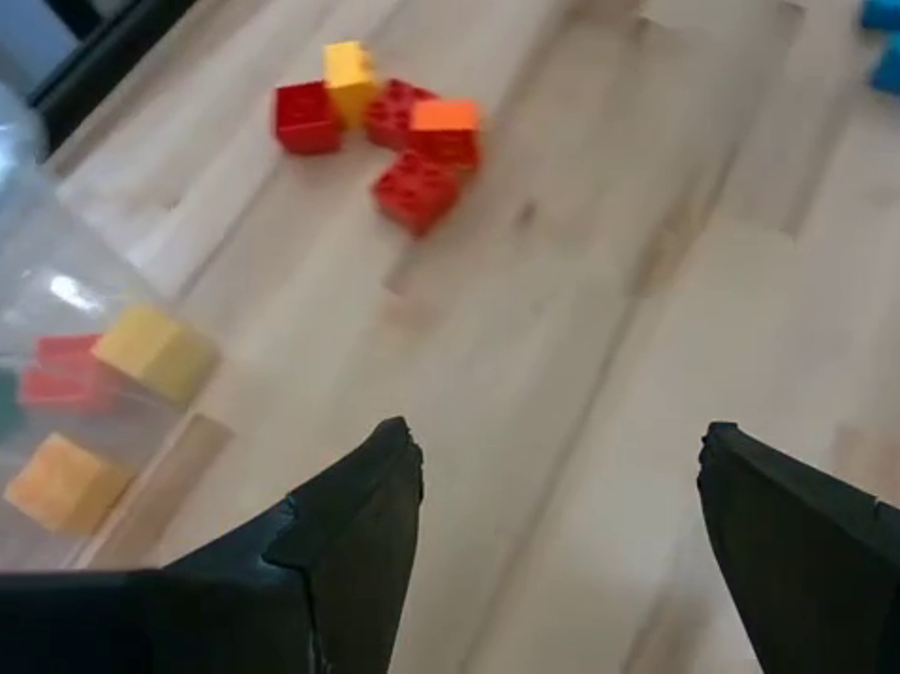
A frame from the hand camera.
Which gripper side, right or left, should face away from the yellow block @ (149, 346) for a sideways push, as the camera sees it?
a) right b) left
a
Suppose a check flags an error unless the yellow block @ (149, 346) sits right of the gripper from the camera's view. Would the check pass?
a) no b) yes
a
